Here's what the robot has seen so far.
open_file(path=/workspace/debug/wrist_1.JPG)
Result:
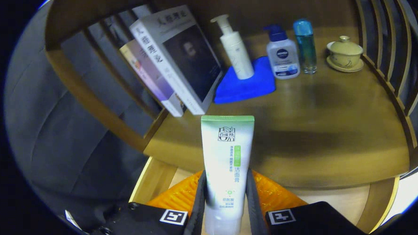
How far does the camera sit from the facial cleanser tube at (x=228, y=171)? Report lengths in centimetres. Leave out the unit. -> 12
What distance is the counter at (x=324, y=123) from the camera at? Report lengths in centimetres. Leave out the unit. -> 19
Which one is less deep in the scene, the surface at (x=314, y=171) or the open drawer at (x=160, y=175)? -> surface at (x=314, y=171)
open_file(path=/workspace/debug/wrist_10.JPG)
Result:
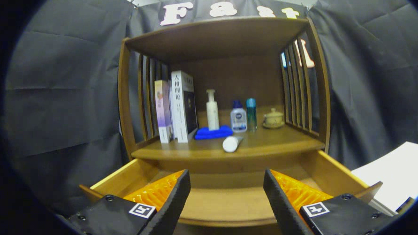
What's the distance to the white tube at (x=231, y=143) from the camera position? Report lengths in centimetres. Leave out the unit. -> 37
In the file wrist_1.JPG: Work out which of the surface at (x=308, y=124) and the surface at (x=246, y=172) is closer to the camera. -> surface at (x=246, y=172)
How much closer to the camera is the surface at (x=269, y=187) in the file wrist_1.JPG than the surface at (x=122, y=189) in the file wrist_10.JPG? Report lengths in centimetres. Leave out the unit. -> 20
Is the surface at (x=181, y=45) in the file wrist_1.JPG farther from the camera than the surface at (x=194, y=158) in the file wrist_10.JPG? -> no
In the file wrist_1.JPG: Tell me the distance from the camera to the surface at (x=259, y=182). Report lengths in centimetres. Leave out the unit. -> 11
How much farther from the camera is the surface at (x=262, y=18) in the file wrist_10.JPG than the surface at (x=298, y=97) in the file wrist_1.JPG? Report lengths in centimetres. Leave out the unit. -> 6
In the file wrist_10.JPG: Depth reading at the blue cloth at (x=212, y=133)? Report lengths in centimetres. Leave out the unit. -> 54
